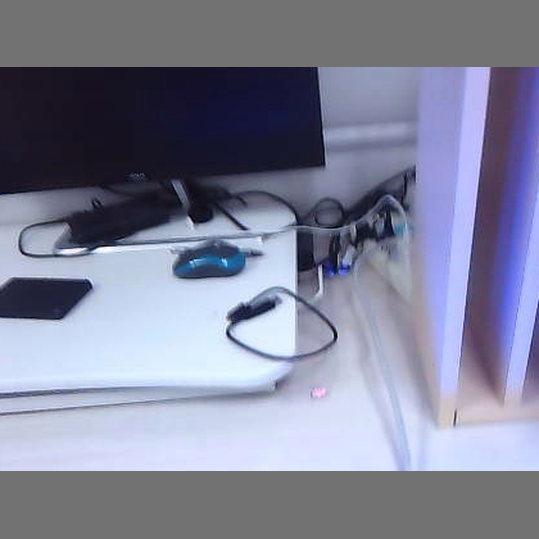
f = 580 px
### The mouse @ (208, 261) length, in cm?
Roughly 8.9 cm at its longest.

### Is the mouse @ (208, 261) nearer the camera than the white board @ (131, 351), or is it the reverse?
I'd say the white board.

